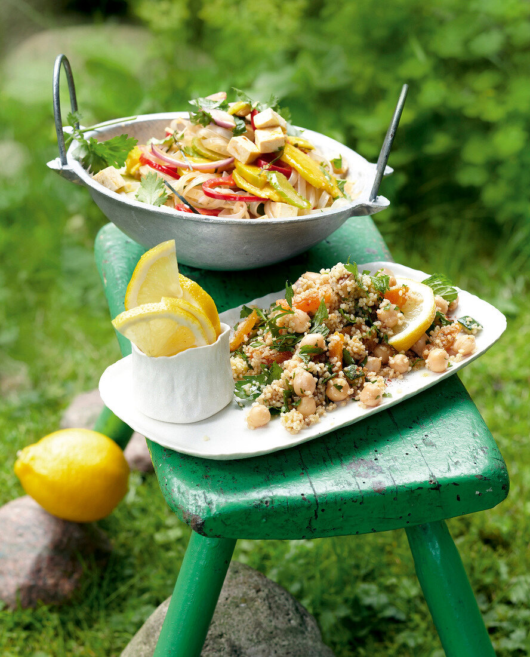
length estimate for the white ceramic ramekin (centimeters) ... 6.8
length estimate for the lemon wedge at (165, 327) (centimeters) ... 6.8
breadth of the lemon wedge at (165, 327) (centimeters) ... 3.8
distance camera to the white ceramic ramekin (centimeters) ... 67.1
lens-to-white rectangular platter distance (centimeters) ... 67.7
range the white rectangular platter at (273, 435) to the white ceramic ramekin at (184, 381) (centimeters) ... 7.1
